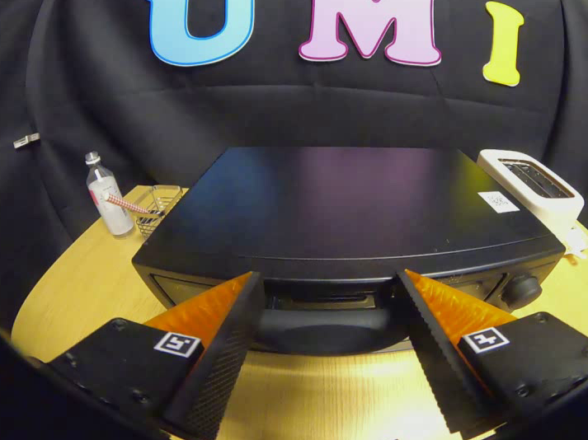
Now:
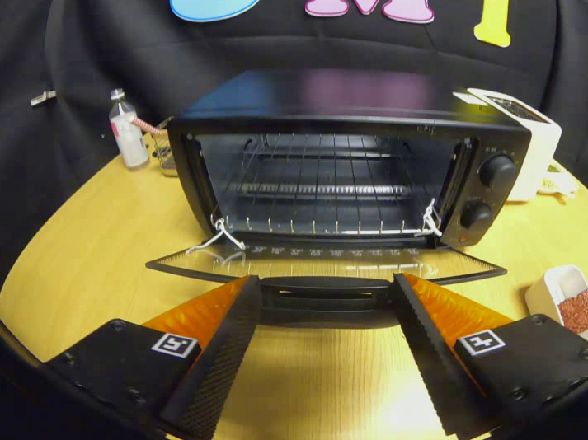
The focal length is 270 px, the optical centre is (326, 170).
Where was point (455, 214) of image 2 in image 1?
hidden
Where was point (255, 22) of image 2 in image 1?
[243, 68]
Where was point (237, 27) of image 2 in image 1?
[224, 73]
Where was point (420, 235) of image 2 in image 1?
hidden
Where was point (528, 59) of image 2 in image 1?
[536, 97]
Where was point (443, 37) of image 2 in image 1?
[450, 81]
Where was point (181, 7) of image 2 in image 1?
[162, 48]
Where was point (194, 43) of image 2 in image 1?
[178, 91]
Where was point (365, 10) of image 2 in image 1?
[366, 53]
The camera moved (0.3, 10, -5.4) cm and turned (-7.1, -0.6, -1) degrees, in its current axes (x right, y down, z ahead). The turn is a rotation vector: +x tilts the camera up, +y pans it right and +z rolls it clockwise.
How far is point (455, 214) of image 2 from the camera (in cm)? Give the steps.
In image 1: hidden, so can't triangulate
Estimated depth: about 25.5 cm
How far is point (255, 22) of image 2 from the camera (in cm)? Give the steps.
In image 1: (243, 68)
Lens distortion: too large to triangulate
Estimated depth: about 60.7 cm
